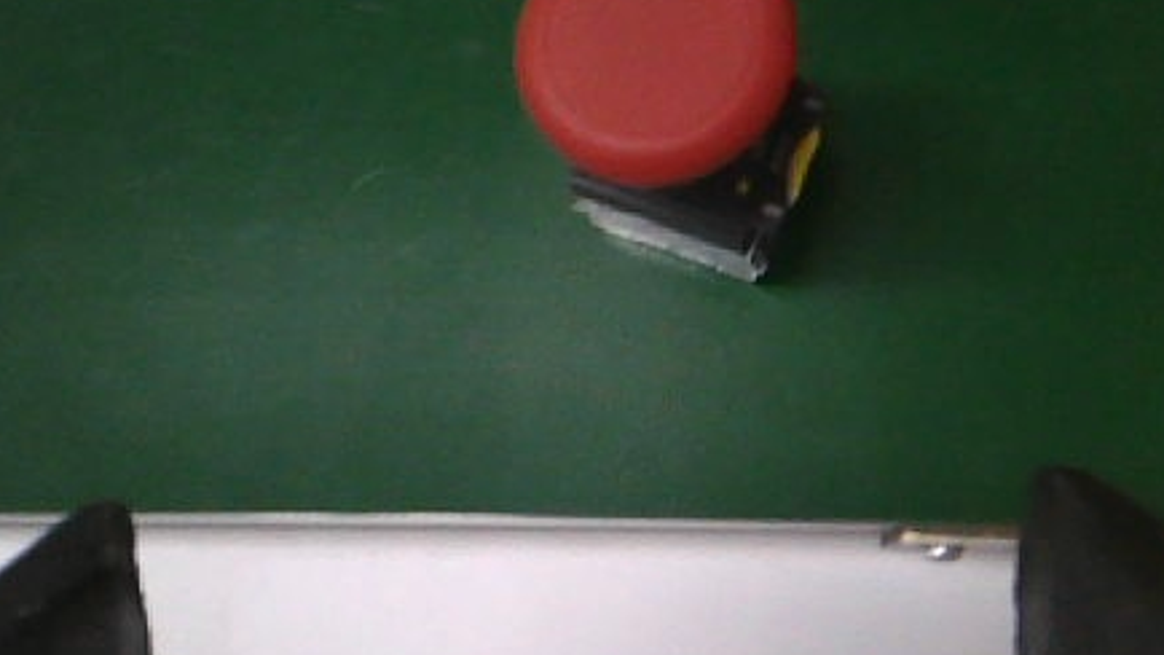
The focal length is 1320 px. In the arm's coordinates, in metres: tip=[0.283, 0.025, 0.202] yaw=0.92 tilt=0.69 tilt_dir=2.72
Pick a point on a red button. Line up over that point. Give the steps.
Red button: at (658, 30)
Going straight down, the gripper lands at: (759, 624)
Offset right in the picture ≈ 0.003 m
Offset up in the picture ≈ 0.072 m
Picture right, in the arm's axes = (cos(yaw), sin(yaw)) = (cos(0.92), sin(0.92)) = (0.606, 0.796)
Picture up, in the arm's axes = (-sin(yaw), cos(yaw)) = (-0.796, 0.606)
Move = offset right × picture right + offset up × picture up = 0.003 × (0.606, 0.796) + 0.072 × (-0.796, 0.606) = (-0.055, 0.046) m
Goal = tip + move = (0.283, 0.025) + (-0.055, 0.046) = (0.228, 0.071) m
Distance to move = √((-0.055)² + 0.046²) = 0.072 m
Lined up to begin with (within 0.02 m)? 0.072 ≥ 0.02, so no
